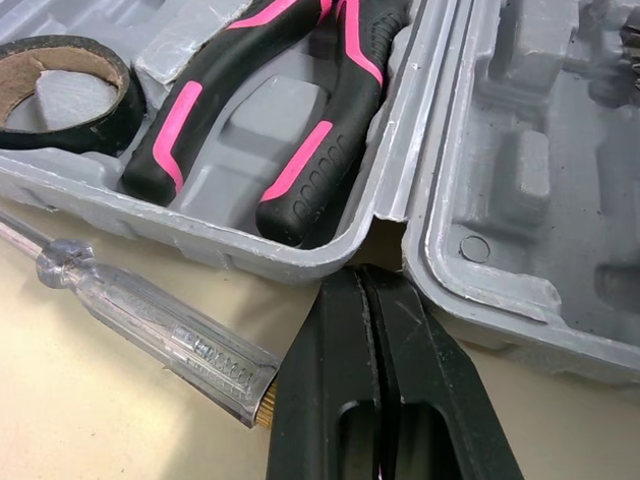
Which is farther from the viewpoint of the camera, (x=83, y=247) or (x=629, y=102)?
(x=629, y=102)

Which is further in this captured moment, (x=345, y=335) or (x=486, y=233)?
(x=486, y=233)

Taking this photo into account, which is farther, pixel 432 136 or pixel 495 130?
pixel 495 130

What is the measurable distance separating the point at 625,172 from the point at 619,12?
0.065 m

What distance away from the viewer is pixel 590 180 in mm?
111

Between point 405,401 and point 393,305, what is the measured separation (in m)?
0.022

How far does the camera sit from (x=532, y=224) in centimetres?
10.2

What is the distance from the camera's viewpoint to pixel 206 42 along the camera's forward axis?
11.8cm

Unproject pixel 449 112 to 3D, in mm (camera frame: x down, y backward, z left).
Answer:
(-31, -97, -32)

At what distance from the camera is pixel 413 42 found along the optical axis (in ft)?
0.365

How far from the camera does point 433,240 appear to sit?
7.7 centimetres

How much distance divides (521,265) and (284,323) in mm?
60

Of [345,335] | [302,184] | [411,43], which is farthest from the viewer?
[411,43]

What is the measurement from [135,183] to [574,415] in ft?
0.356

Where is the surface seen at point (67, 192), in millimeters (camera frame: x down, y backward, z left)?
(-10, -85, 54)

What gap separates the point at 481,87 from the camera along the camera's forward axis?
0.128m

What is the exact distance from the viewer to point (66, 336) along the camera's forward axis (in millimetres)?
91

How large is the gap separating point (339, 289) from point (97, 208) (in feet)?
0.182

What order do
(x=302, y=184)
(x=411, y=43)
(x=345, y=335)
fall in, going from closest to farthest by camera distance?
(x=345, y=335)
(x=302, y=184)
(x=411, y=43)

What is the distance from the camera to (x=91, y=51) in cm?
11.4

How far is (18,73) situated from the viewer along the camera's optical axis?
0.376ft

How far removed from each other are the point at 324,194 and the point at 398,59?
4.9cm

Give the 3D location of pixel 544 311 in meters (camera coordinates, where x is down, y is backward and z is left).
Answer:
(0.013, -0.074, -0.042)
